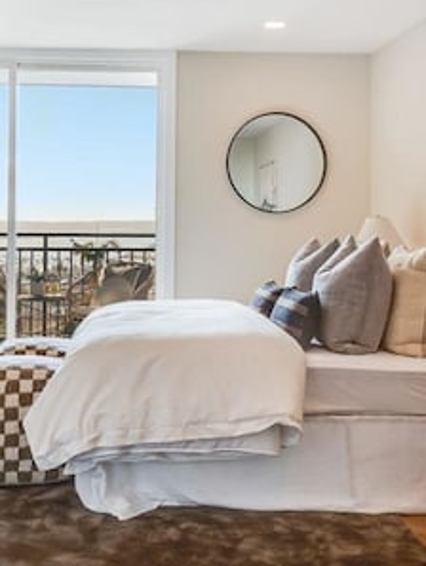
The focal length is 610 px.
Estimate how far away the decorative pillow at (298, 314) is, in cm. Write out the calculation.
Opposite edges: (301, 290), (301, 347)
Actual span ≈ 25.0 cm
Span in the image = 347 - 290 = 57 px
Depth = focal length × actual span / span in the image = 610 × 25.0 / 57 = 267.5 cm
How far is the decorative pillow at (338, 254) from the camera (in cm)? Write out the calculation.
Opposite edges: (315, 273), (356, 239)
Actual span ≈ 27.2 cm
Span in the image = √((356 - 315)² + (273 - 239)²) = 53 px
Depth = focal length × actual span / span in the image = 610 × 27.2 / 53 = 313.1 cm
